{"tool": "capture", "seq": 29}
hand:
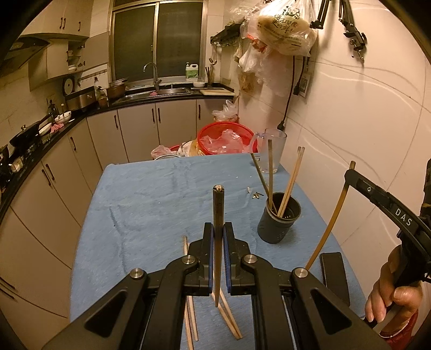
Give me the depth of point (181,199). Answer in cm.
46.2
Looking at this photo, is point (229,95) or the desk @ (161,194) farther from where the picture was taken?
point (229,95)
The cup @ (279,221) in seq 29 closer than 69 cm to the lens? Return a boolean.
true
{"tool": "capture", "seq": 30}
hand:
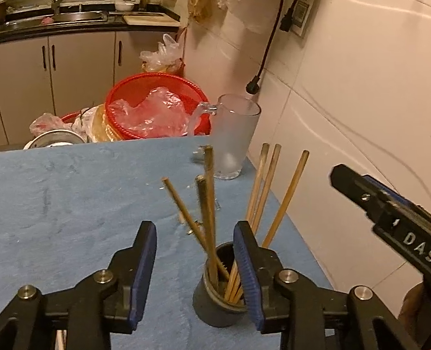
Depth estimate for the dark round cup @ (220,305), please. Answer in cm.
24.0
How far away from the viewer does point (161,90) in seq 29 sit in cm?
149.7
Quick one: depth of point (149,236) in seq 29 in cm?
36.4
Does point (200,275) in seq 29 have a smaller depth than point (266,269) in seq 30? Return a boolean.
true
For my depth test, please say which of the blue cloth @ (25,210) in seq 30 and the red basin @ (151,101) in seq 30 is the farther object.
red basin
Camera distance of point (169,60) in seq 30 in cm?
109.1
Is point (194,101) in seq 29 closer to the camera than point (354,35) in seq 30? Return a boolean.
false
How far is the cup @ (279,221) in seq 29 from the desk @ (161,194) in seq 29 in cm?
33.1
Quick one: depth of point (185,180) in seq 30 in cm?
48.7
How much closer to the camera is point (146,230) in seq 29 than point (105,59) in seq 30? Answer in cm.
81.4
